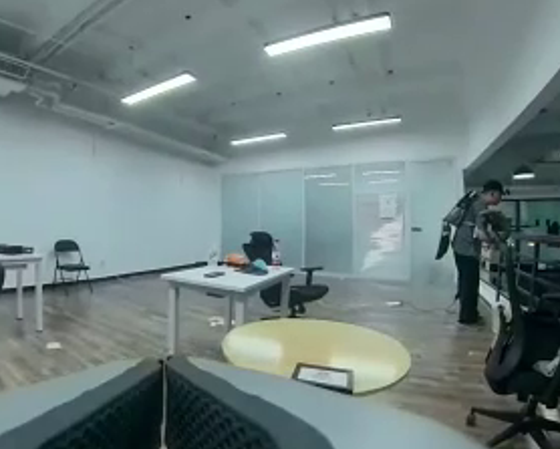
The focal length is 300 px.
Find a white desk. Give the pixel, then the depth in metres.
(220, 284), 1.75m
